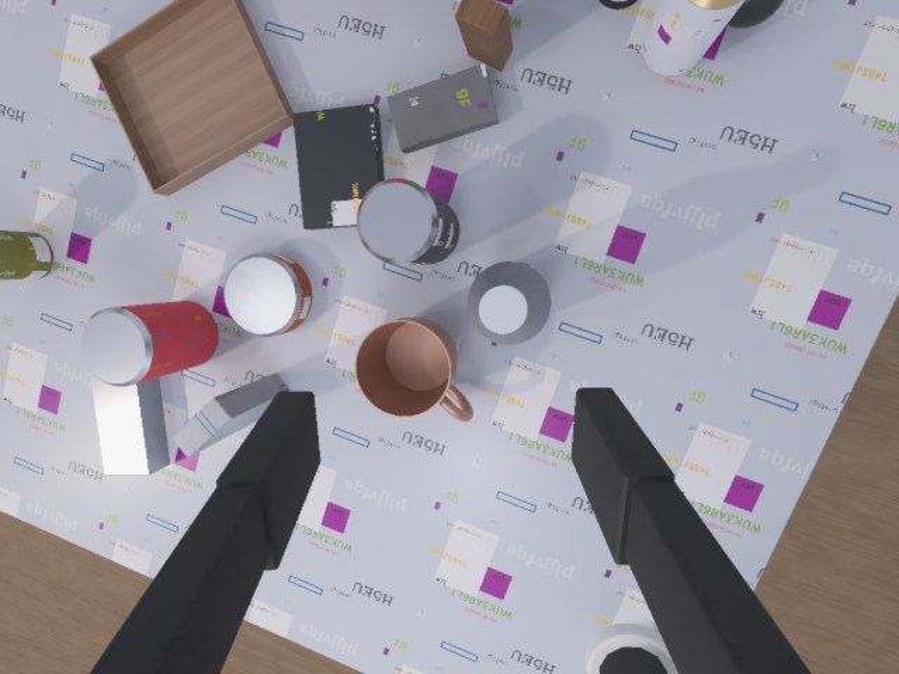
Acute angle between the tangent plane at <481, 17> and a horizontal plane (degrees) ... 1
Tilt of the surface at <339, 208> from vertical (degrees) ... 90
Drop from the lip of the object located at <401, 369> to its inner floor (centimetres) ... 7
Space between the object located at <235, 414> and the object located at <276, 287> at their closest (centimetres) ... 4
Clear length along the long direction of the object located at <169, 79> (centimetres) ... 16
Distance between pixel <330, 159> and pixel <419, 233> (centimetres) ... 17
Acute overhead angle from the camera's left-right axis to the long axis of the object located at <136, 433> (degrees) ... 86
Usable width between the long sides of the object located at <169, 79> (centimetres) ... 15
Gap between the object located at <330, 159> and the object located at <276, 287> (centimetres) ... 4
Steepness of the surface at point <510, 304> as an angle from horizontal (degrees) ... 0
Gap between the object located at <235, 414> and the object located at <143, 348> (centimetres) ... 6
